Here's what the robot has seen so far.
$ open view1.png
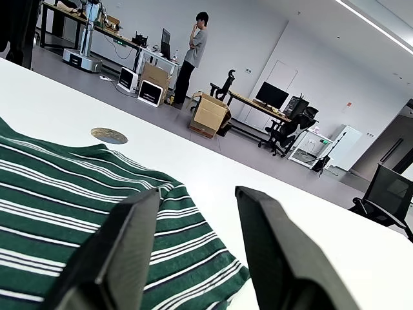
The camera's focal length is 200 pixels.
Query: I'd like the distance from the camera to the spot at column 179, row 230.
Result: Approx. 231 millimetres
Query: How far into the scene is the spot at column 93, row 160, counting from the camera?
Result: Approx. 277 millimetres
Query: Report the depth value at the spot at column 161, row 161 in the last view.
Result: Approx. 363 millimetres
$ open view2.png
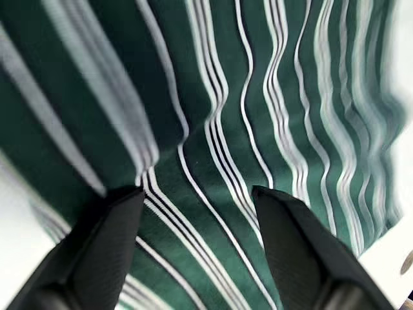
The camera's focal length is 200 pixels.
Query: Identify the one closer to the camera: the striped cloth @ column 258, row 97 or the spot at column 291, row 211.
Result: The spot at column 291, row 211
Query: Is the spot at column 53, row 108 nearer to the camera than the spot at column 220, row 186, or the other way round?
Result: The spot at column 53, row 108
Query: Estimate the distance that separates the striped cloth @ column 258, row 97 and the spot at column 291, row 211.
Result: Approx. 79 millimetres
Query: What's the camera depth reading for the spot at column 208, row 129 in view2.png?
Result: Approx. 107 millimetres
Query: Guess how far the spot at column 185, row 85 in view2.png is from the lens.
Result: Approx. 98 millimetres
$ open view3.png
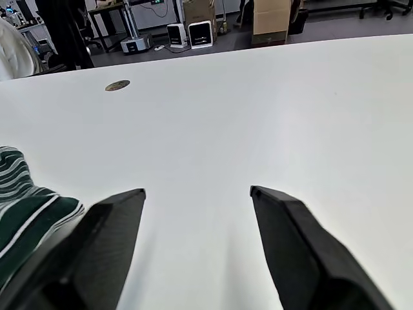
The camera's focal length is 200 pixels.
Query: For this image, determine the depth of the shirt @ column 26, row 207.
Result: Approx. 139 millimetres
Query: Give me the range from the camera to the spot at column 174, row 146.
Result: Approx. 240 millimetres
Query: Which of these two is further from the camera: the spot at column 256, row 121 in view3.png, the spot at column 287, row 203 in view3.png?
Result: The spot at column 256, row 121 in view3.png
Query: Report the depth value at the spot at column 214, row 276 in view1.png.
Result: Approx. 202 millimetres
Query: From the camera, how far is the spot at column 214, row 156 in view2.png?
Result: Approx. 114 millimetres
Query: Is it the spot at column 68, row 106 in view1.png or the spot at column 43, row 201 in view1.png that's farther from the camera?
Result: The spot at column 68, row 106 in view1.png
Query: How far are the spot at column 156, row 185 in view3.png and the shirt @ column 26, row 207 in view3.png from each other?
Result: Approx. 99 millimetres
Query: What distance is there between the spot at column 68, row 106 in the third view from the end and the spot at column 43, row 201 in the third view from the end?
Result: Approx. 269 millimetres
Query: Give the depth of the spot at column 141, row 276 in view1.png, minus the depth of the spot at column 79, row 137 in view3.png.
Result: -222 millimetres
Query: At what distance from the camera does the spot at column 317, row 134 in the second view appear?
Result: Approx. 161 millimetres
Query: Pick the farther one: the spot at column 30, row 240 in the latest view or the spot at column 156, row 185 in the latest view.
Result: The spot at column 156, row 185 in the latest view
